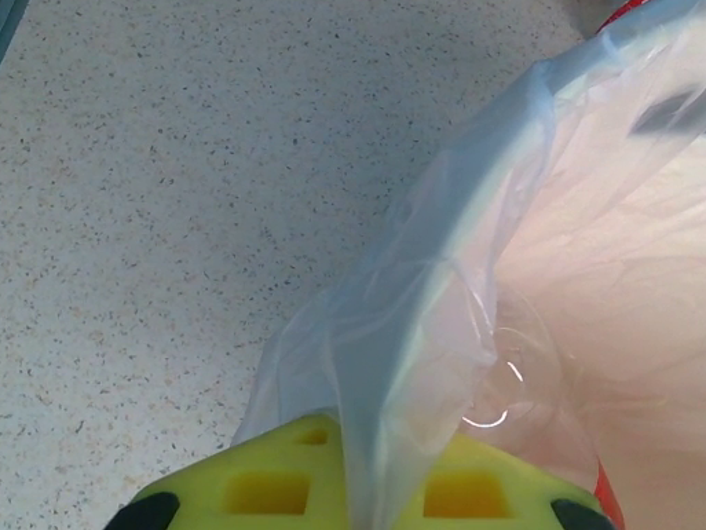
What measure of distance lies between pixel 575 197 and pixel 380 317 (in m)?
0.100

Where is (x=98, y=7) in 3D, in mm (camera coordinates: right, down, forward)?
(-199, -201, 407)

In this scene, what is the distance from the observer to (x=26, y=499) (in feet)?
1.056

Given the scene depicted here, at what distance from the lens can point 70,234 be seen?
14.27 inches

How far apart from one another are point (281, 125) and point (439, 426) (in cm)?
36.6

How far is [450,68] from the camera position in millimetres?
449

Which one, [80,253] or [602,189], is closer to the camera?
[602,189]

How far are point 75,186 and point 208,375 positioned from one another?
162 mm

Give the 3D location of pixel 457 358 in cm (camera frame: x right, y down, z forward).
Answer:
(1.5, 1.3, 7.7)

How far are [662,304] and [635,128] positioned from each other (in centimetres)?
12.0

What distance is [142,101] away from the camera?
0.394 metres

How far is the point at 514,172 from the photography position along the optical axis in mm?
87

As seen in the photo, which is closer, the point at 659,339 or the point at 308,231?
the point at 659,339

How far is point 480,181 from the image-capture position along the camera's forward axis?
3.36 inches

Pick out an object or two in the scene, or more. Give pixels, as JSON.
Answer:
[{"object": "clear bag liner", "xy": [398, 328]}]

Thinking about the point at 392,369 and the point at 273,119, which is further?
the point at 273,119

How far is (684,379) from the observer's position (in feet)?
0.796

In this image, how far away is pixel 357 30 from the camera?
44.2cm
